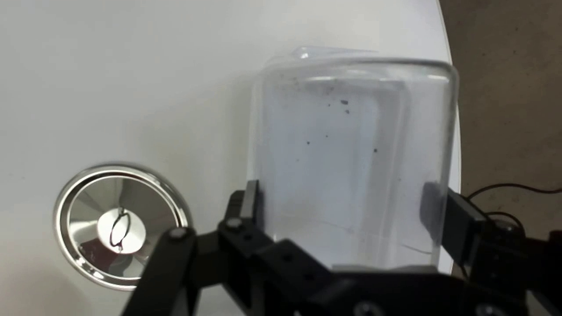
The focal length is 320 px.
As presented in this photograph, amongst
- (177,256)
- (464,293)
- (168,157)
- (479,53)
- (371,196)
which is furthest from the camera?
(479,53)

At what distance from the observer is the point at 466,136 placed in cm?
91.4

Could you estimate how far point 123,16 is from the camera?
20.4 centimetres

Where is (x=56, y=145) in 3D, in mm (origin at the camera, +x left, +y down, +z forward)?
(156, -10, 223)

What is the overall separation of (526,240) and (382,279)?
0.07m

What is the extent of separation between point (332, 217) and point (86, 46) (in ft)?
0.64

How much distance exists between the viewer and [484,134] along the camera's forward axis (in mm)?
911

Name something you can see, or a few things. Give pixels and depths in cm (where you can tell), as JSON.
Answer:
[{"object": "round steel lid", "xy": [83, 224], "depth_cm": 23.6}, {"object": "clear plastic lunch box", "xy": [315, 131]}]

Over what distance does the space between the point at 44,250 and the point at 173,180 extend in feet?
0.38

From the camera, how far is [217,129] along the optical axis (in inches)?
8.63

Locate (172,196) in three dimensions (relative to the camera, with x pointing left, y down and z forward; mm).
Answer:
(78, 27, 229)

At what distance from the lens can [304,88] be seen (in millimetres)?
190

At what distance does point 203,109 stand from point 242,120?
0.087 feet

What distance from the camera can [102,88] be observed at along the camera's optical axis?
0.21 m

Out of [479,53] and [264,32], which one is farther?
[479,53]

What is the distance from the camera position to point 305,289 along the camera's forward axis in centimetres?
8.2

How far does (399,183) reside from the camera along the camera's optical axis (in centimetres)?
19.6
